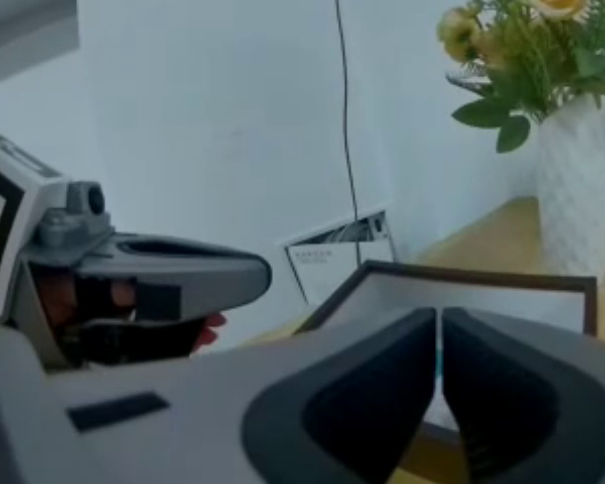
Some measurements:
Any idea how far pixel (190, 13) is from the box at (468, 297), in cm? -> About 80.5 cm apart.
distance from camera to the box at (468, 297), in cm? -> The camera is 20.9 cm from the box at (468, 297).
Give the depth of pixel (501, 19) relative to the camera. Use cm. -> That's 14.1 cm.
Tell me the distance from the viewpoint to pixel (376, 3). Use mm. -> Somewhere near 636 mm.
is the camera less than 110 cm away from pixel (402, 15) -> yes
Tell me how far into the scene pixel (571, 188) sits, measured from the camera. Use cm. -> Around 17.5 cm.
